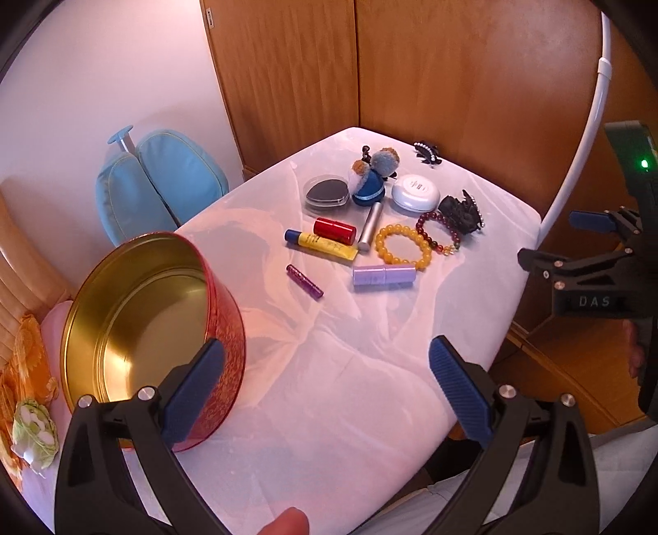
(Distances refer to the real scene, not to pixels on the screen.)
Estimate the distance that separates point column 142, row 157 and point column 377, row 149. Approx. 66.5 cm.
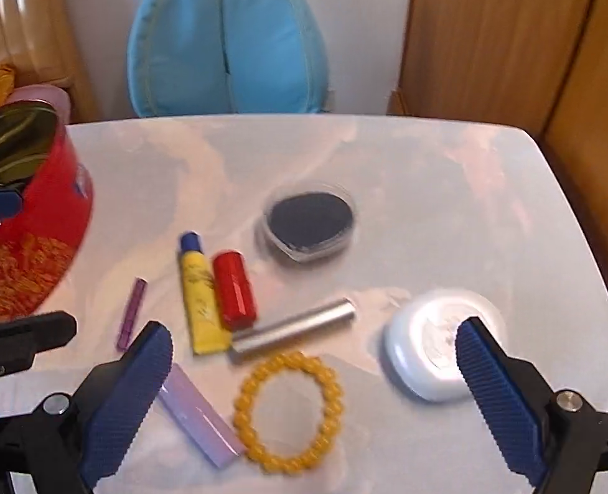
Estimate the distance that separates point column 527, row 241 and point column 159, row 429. Approx. 33.0 cm.
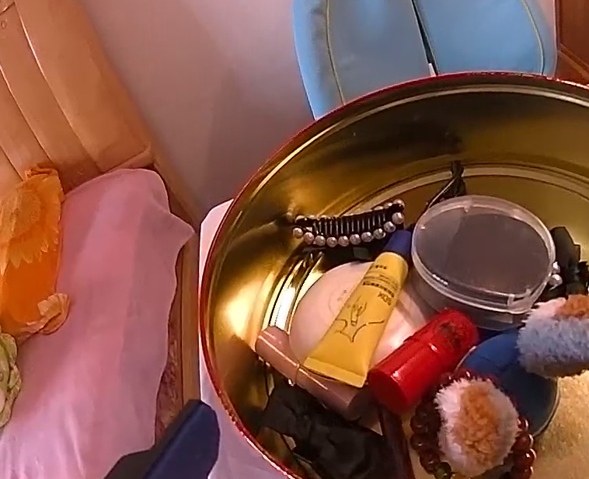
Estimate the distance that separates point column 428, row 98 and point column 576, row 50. Approx. 101.3 cm.
